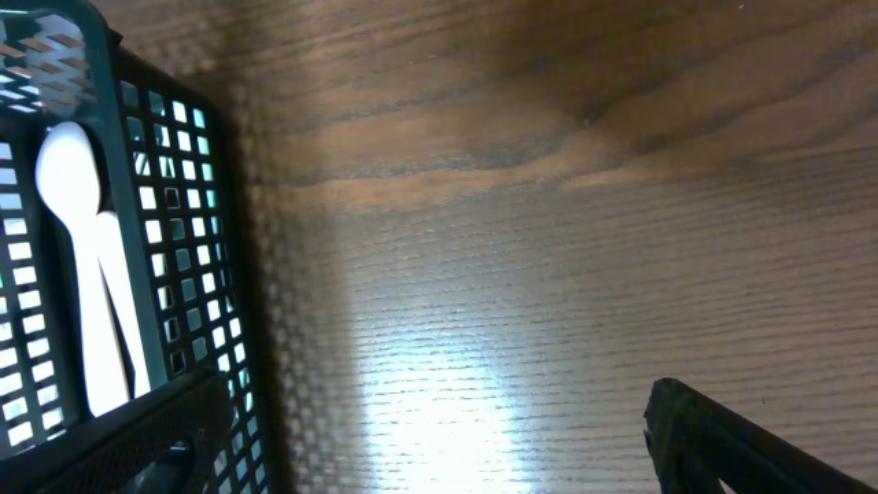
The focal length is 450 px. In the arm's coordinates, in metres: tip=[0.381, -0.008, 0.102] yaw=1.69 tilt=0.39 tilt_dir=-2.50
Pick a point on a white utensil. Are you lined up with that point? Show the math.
White utensil: at (84, 275)
Going straight down, the gripper lands at: (485, 299)
Error right in the image ≈ -0.210 m
Error up in the image ≈ 0.005 m
Image right, in the arm's axes = (cos(yaw), sin(yaw)) = (cos(1.69), sin(1.69)) = (-0.119, 0.993)
Image up, in the arm's axes = (-sin(yaw), cos(yaw)) = (-0.993, -0.119)
Move = error right × image right + error up × image up = -0.210 × (-0.119, 0.993) + 0.005 × (-0.993, -0.119) = (0.020, -0.209) m
New position = tip + move = (0.381, -0.008) + (0.020, -0.209) = (0.401, -0.217) m
Length of the move = √(0.020² + (-0.209)²) = 0.210 m
Lined up (within 0.02 m)? 0.210 ≥ 0.02, so no
